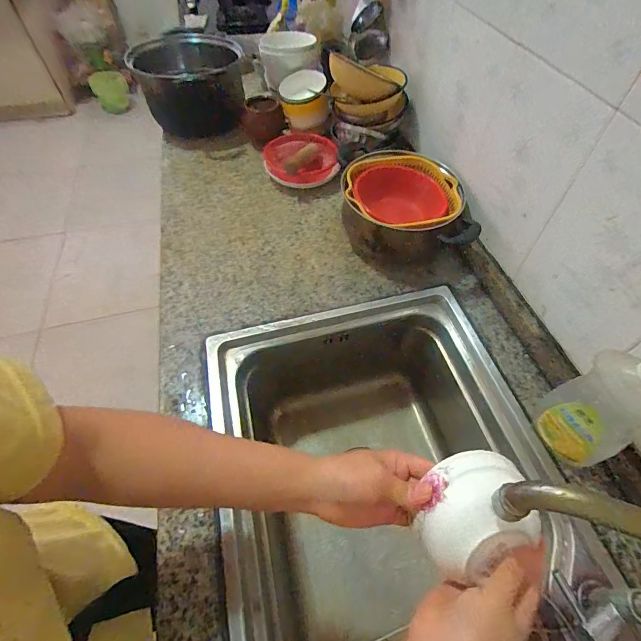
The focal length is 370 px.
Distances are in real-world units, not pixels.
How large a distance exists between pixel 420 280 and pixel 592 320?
0.998 ft

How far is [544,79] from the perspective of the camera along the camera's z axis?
17.61 inches

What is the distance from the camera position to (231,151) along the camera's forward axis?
99.5 centimetres

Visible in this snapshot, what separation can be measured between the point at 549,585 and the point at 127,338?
70.83 inches

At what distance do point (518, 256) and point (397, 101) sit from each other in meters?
0.445

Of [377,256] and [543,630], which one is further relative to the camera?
[377,256]

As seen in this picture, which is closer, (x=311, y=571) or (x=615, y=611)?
(x=615, y=611)

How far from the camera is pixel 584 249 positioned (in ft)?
1.553

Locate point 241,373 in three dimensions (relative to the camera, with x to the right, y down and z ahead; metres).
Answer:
(-0.129, 0.085, 0.634)

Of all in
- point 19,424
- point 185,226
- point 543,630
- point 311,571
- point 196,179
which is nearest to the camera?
point 19,424

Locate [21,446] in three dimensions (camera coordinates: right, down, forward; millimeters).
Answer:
(-196, 81, 265)

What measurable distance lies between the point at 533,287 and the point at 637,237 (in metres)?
0.203

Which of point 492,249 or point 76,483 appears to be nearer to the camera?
point 76,483

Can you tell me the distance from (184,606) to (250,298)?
1.449 feet

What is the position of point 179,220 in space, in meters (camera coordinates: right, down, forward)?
(-0.316, -0.230, 0.846)

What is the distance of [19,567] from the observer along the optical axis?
0.898 feet

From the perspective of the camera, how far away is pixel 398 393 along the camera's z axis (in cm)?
80.5

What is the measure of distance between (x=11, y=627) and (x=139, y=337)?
1.689m

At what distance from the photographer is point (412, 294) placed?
68.0cm

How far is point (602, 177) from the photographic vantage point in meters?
0.419

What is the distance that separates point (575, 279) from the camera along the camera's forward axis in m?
0.507

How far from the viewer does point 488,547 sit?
1.004ft

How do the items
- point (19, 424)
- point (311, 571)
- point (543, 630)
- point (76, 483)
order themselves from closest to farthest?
1. point (19, 424)
2. point (76, 483)
3. point (543, 630)
4. point (311, 571)
